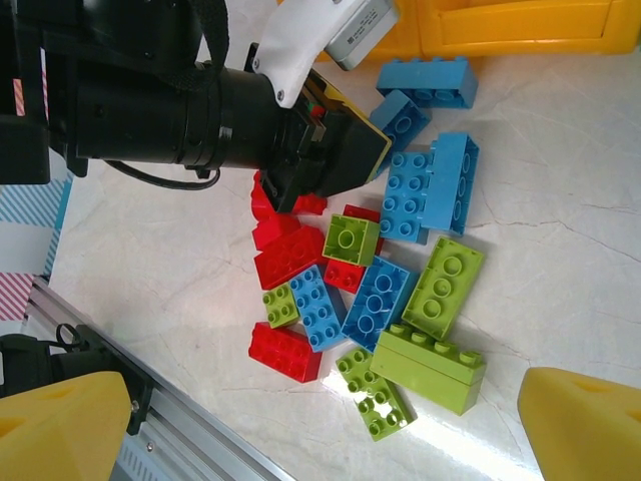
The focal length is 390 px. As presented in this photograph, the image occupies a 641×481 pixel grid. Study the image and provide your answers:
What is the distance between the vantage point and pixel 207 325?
41.4 cm

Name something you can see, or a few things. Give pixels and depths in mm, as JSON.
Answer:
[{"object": "pale housing", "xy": [356, 26], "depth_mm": 200}, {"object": "legos", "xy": [406, 195], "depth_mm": 280}]

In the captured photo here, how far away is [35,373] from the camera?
414mm

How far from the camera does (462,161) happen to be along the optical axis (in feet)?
0.813

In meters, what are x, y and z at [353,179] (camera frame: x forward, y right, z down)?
(0.265, 0.025, -0.042)

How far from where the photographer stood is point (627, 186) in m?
0.222

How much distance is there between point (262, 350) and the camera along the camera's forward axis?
34.0 cm

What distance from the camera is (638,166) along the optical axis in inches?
8.66

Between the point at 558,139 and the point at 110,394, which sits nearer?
the point at 110,394

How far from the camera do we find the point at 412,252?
29.2cm

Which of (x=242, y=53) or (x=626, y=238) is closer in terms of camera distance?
(x=626, y=238)

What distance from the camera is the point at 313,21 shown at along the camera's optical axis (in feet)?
0.654

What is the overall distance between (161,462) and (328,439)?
0.230 meters

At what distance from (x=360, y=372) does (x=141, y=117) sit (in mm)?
223

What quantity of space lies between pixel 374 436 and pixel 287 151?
0.204 metres

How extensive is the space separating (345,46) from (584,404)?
0.630 ft

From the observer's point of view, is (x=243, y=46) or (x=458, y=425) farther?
(x=243, y=46)

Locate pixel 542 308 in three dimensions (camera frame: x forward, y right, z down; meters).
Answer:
(0.239, 0.139, 0.041)
